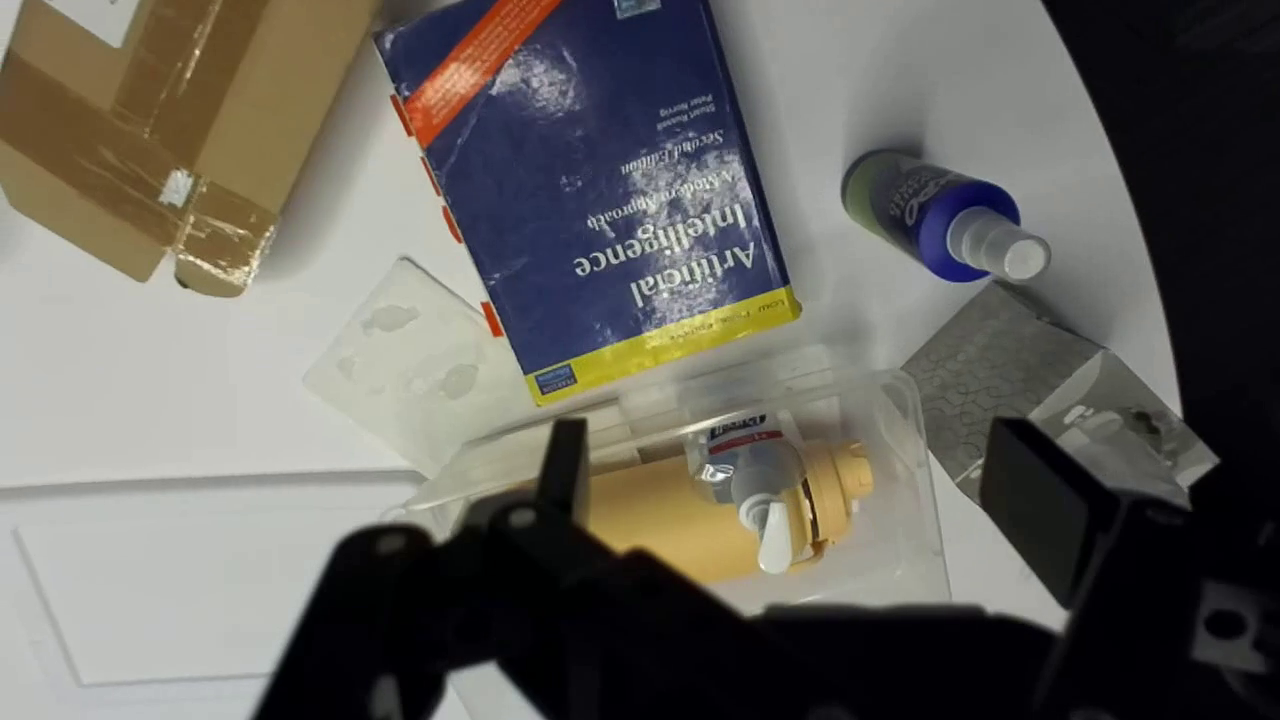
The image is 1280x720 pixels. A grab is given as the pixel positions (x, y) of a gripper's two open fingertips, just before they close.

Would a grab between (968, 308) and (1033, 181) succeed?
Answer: Yes

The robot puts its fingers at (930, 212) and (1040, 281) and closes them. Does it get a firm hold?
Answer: Yes

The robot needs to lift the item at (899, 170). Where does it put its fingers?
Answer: [[941, 288], [1028, 190]]

